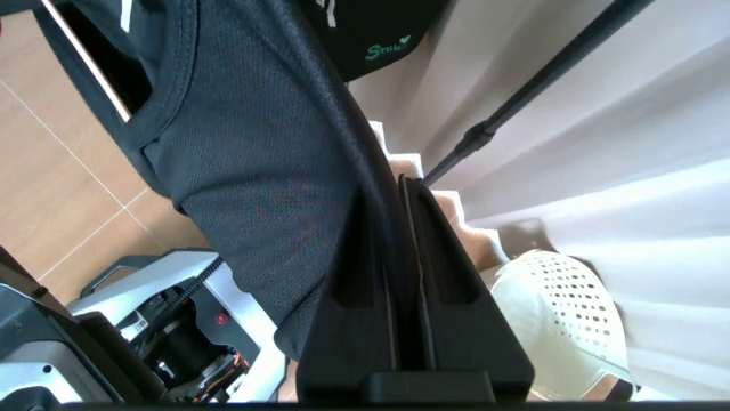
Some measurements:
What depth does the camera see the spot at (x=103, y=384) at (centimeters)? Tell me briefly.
Approximately 39.3cm.
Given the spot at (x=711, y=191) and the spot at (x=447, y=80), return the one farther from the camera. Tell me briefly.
The spot at (x=447, y=80) is further.
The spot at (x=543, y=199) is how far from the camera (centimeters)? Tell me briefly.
It's about 89.2cm away.
